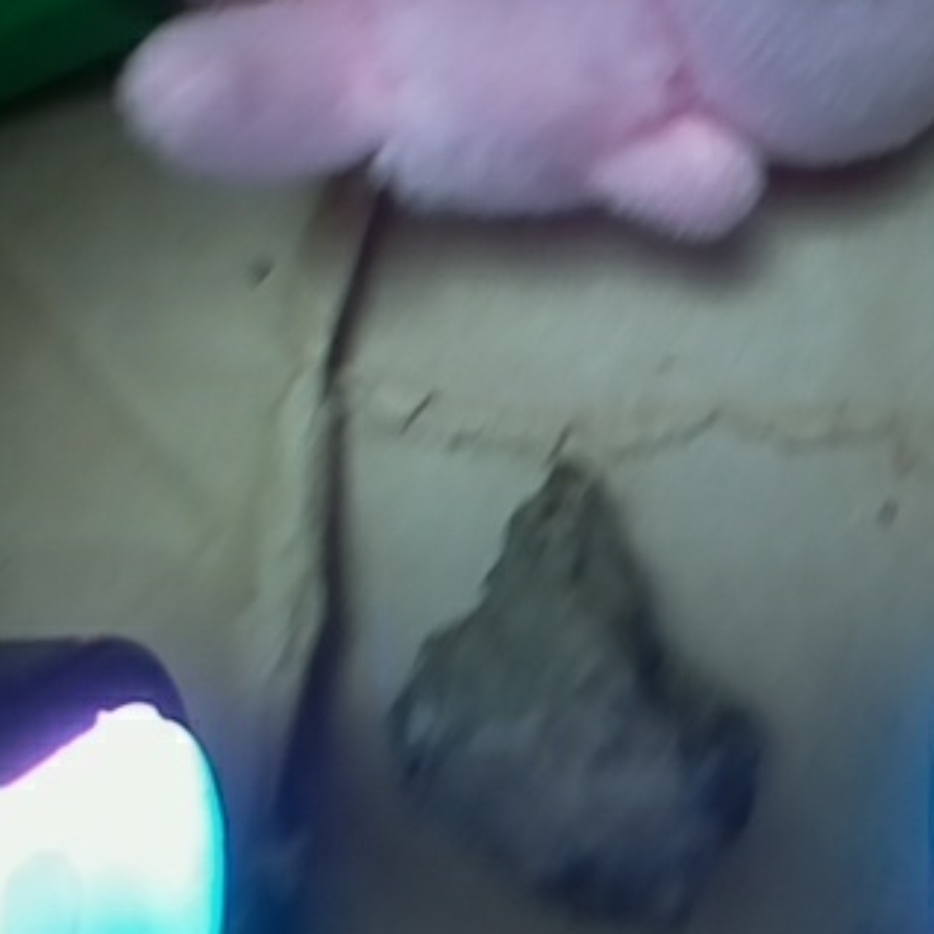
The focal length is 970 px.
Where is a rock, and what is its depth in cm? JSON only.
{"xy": [559, 741], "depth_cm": 8.0}
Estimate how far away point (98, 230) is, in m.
0.12
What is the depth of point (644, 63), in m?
0.09
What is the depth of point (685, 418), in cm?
11.0
